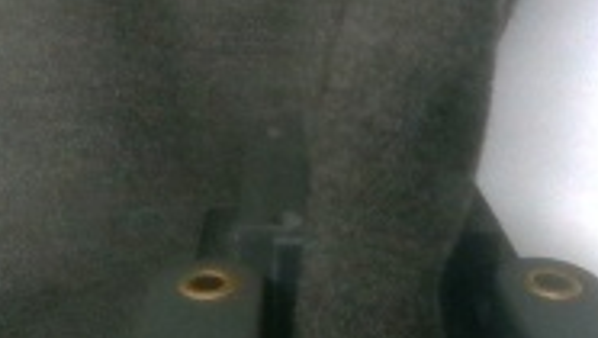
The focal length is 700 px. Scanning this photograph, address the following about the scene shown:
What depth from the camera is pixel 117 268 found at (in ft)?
0.455

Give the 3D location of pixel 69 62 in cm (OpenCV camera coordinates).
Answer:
(-4.5, -2.1, 13.5)

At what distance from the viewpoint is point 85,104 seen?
0.135 metres

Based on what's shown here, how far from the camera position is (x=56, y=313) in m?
0.138

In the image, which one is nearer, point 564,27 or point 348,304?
point 348,304

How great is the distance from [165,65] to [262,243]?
0.070 meters

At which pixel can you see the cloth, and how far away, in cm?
[85,59], 13.5 cm

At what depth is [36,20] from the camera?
13.4 centimetres

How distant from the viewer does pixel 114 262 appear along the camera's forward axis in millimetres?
139

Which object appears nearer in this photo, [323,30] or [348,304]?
[348,304]

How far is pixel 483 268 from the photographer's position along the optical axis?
0.262 ft

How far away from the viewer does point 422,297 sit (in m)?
0.079

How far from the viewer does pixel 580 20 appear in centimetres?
13.1

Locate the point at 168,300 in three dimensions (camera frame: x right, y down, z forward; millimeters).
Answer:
(-13, 13, 70)

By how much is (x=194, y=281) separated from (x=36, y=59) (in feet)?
0.258

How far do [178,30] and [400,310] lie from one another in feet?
0.276

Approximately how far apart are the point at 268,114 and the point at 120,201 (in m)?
0.034

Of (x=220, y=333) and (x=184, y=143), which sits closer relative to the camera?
(x=220, y=333)
